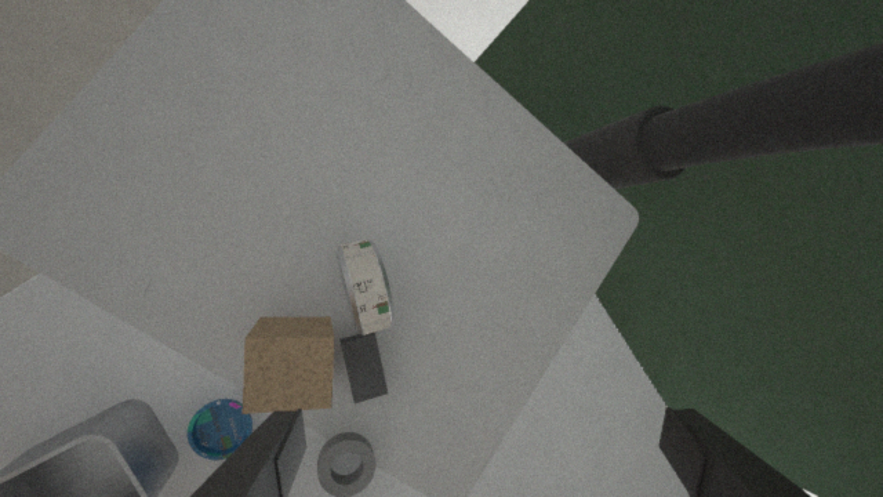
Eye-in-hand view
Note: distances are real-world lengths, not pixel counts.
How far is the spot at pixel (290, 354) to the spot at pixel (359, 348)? roughly 10 cm
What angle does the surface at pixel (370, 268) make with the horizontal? roughly 26°
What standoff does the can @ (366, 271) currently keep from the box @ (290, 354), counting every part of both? roughly 2 cm
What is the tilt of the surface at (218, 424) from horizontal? roughly 0°
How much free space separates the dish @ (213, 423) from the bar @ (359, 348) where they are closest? roughly 9 cm
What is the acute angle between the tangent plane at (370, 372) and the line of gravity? roughly 90°
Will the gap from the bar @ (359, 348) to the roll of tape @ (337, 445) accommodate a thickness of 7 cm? no
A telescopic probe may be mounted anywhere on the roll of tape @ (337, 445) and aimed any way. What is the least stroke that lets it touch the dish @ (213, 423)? roughly 7 cm
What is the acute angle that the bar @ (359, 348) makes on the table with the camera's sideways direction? roughly 78°
